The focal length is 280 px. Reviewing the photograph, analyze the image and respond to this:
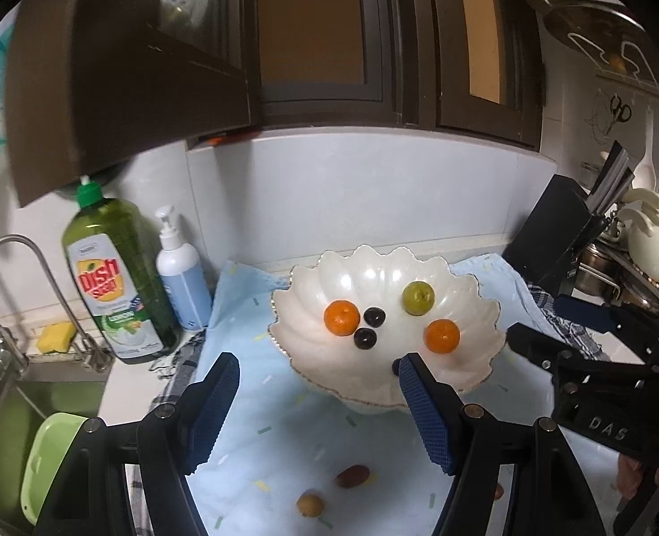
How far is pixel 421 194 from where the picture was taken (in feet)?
1.401

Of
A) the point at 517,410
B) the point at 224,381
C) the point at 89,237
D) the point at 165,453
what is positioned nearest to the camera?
the point at 165,453

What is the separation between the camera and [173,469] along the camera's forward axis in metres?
0.046

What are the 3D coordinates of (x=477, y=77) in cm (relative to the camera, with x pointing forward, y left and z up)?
(40.3, -30.3, 39.3)

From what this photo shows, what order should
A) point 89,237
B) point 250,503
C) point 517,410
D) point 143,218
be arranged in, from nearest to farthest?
point 250,503, point 89,237, point 517,410, point 143,218

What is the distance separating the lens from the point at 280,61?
391 millimetres

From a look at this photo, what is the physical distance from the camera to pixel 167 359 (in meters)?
0.313

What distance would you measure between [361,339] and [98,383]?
39.8 cm

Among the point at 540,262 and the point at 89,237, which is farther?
the point at 540,262

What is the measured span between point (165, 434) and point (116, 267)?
26.7 centimetres

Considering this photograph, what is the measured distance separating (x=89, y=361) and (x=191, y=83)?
1.301 feet

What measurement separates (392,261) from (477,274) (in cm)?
17.9

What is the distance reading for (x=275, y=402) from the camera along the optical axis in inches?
10.56

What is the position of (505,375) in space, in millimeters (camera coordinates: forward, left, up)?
(280, -227, -133)

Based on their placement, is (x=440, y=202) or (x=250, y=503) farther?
(x=440, y=202)

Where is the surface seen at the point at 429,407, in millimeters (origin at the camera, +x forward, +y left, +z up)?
(79, -34, -46)

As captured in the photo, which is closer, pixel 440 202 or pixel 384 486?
pixel 384 486

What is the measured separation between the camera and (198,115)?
0.155 m

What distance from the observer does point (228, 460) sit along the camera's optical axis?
204 mm

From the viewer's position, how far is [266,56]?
14.93 inches

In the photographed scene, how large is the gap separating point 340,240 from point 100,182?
38.0 cm

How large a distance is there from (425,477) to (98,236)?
0.408 m

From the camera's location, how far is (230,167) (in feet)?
1.083
